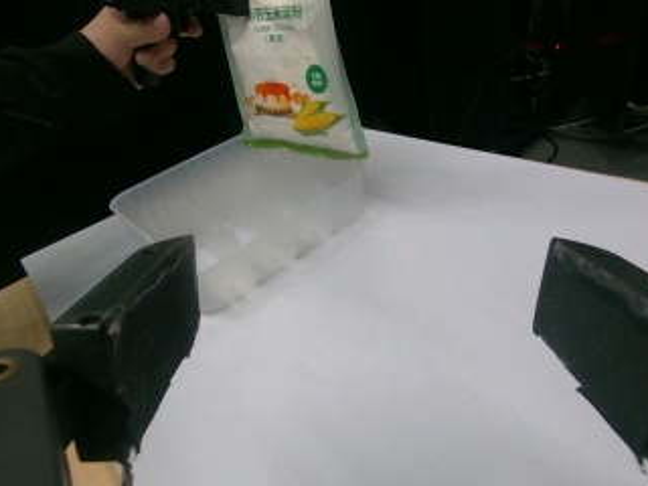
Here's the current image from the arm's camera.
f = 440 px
Report the depth value at the box at 244,215.

519 mm

Report the depth value at the bag at 294,75.

425 mm

Report the depth value at the spot at pixel 256,116.

470 mm

Report the depth value at the spot at pixel 491,45.

1519 mm

Report the depth value at the spot at pixel 574,233.

388 mm

Report the depth value at the spot at pixel 268,225.

500 mm

